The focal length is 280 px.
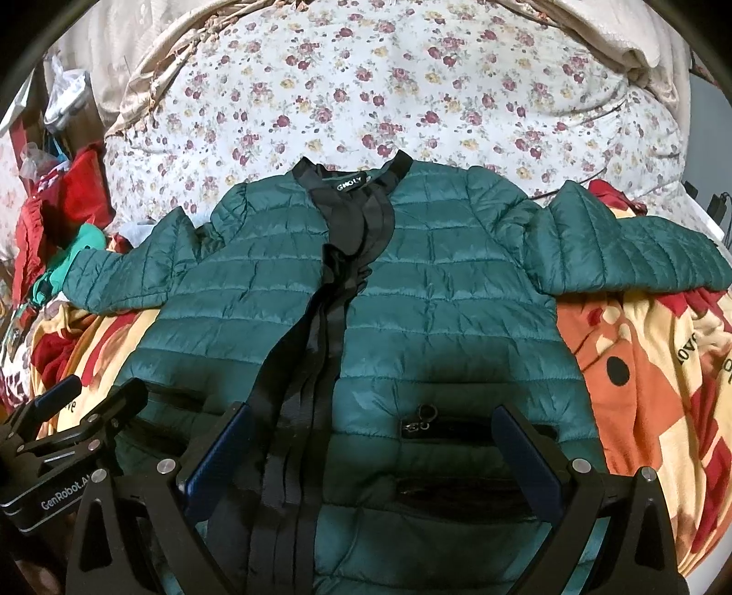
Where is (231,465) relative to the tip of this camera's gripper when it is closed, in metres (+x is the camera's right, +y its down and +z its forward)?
(-0.050, 0.014, -0.046)

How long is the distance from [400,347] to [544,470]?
0.525 ft

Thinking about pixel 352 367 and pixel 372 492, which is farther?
pixel 352 367

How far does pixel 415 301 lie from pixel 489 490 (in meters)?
0.17

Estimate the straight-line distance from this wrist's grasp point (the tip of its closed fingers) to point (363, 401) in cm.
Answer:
6.3

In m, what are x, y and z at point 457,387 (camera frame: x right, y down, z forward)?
(0.063, 0.044, 0.189)

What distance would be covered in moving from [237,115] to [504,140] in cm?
50.3

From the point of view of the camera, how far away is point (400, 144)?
15.46 inches

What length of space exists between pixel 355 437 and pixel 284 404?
61 millimetres

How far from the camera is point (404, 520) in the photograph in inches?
5.26

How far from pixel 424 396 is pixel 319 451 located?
80 mm

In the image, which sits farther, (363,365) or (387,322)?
(387,322)

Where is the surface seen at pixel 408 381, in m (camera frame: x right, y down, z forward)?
(0.029, 0.041, 0.198)

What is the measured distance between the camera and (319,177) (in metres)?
0.36

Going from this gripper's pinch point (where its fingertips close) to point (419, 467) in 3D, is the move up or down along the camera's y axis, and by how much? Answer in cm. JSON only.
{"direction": "down", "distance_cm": 5.2}

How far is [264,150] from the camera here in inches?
16.60

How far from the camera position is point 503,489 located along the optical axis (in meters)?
0.14

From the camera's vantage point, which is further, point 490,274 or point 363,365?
point 490,274

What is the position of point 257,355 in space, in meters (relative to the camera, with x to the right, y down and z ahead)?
(-0.095, 0.027, 0.228)

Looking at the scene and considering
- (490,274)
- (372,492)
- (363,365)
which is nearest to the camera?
(372,492)

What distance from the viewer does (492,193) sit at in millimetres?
317

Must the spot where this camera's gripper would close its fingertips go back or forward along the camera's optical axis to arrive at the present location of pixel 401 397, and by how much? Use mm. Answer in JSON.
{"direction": "forward", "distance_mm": 60}

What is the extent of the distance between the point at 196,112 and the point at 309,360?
0.62 m

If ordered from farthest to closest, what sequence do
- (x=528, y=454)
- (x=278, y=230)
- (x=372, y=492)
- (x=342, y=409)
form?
(x=278, y=230) > (x=342, y=409) > (x=372, y=492) > (x=528, y=454)

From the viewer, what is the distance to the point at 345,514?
5.49 inches

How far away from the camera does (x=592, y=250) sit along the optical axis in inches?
8.28

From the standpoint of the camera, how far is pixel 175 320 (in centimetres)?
27.2
